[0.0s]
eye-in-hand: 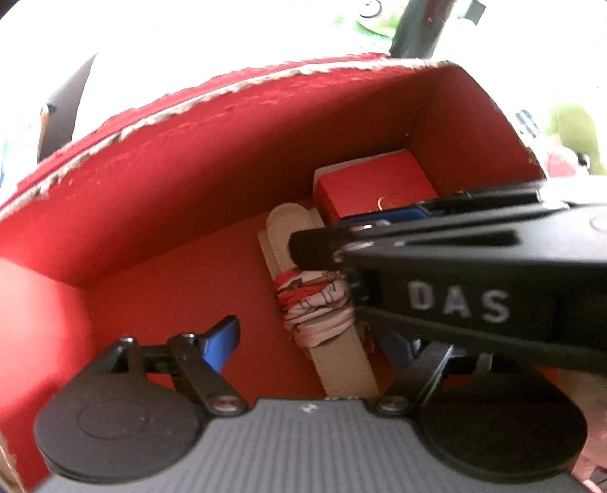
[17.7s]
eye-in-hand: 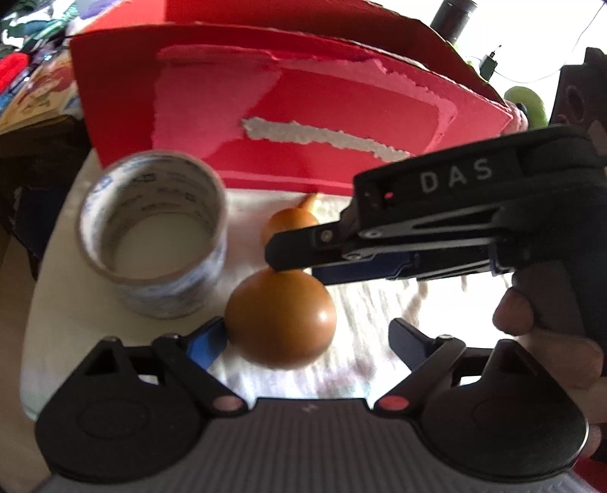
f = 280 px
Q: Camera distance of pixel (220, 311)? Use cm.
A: 16.7
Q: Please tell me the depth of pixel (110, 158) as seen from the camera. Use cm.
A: 15.4
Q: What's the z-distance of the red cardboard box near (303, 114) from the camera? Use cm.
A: 15.8
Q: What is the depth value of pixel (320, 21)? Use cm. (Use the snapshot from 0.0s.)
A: 34.1
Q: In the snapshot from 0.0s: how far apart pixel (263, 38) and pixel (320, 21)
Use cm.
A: 10.6
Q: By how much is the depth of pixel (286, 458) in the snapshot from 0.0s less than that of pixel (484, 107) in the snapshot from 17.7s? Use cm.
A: 11.5
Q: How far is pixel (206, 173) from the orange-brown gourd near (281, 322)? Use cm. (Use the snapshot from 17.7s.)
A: 9.0
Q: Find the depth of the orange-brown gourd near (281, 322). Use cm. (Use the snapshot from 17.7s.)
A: 11.5
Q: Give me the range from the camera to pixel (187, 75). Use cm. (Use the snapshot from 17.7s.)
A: 11.8
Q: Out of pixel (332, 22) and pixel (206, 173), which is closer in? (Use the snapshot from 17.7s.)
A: pixel (206, 173)
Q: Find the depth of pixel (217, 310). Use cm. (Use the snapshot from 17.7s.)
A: 16.7
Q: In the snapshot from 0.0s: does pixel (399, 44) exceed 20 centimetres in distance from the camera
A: yes
